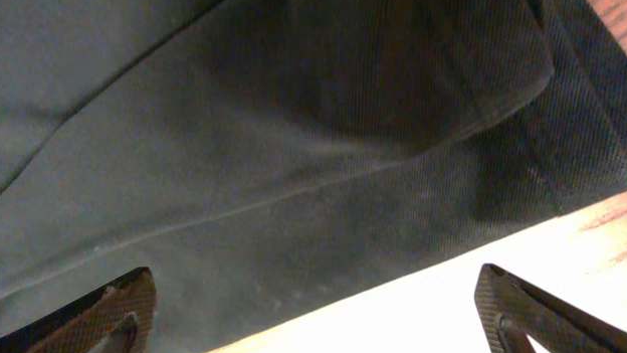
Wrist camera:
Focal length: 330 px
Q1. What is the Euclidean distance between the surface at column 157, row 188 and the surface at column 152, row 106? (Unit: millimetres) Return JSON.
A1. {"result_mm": 42}

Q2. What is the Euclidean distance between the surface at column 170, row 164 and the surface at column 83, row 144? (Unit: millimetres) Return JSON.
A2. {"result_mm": 50}

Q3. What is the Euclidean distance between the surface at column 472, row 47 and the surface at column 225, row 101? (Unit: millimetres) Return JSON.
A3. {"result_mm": 93}

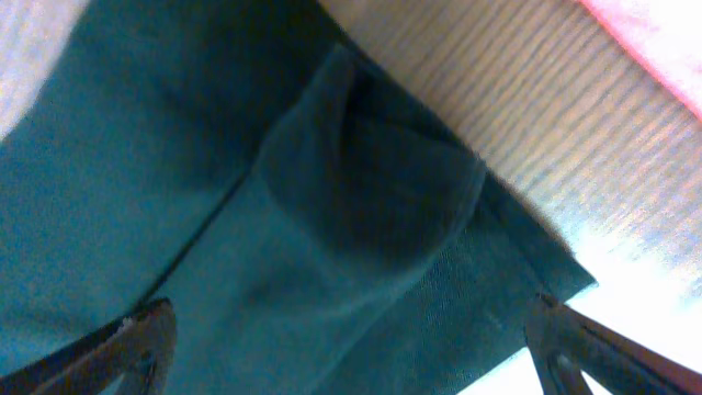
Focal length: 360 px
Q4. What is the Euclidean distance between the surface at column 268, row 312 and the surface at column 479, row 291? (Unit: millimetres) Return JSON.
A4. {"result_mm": 89}

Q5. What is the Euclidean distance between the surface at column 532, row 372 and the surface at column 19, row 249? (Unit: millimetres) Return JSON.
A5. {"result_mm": 248}

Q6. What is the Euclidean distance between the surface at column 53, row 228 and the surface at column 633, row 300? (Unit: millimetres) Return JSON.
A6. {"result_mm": 253}

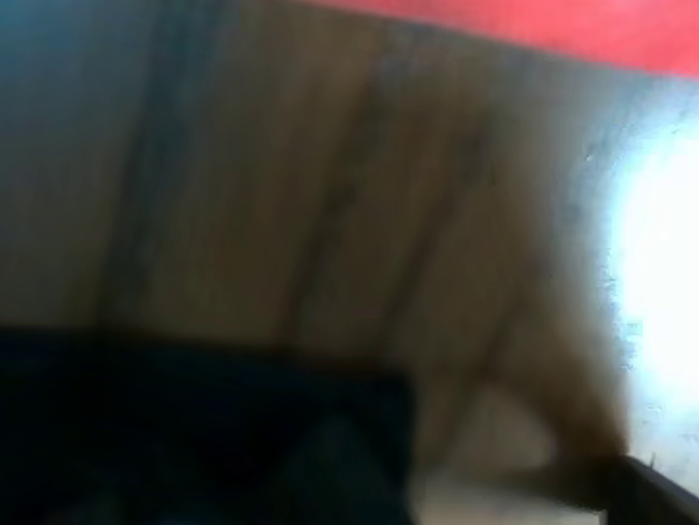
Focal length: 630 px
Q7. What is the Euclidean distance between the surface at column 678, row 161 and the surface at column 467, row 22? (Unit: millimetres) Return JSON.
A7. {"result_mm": 30}

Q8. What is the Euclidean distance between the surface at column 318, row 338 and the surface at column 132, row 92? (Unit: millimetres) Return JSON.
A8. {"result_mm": 39}

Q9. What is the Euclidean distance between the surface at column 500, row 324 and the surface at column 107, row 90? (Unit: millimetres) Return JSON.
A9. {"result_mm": 57}

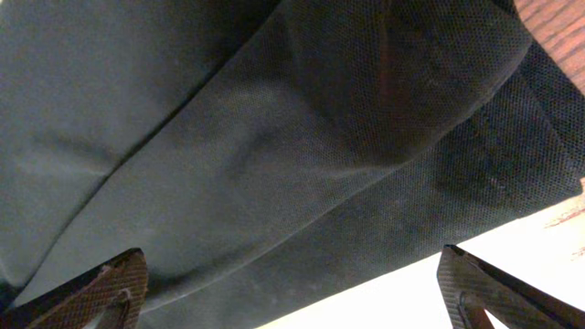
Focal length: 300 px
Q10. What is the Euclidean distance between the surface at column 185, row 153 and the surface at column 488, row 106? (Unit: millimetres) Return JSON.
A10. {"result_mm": 138}

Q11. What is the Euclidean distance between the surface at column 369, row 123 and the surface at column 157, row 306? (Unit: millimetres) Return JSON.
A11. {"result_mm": 187}

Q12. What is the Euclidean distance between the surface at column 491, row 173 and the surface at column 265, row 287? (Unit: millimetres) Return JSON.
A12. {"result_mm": 129}

